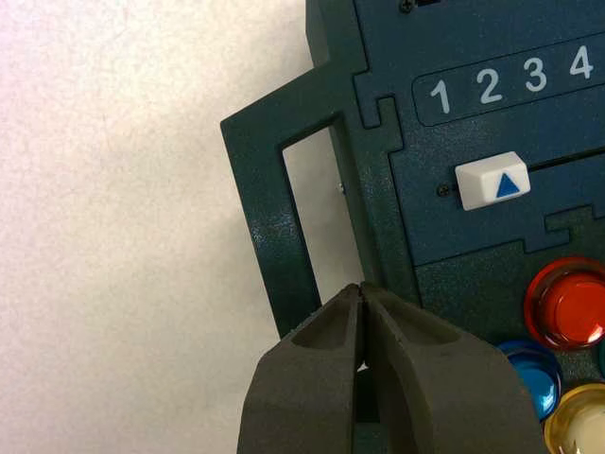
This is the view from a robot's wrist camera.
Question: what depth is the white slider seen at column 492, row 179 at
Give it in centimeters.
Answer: That's 11.2 centimeters.

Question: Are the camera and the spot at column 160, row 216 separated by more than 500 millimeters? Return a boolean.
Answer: False

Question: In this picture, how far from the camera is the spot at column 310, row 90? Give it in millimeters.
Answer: Depth: 123 millimeters.

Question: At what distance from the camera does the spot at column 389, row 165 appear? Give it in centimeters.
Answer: Roughly 12.6 centimeters from the viewpoint.

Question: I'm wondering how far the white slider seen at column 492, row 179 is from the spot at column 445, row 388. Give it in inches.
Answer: Approximately 2.6 inches.

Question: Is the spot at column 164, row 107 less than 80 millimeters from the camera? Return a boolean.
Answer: False

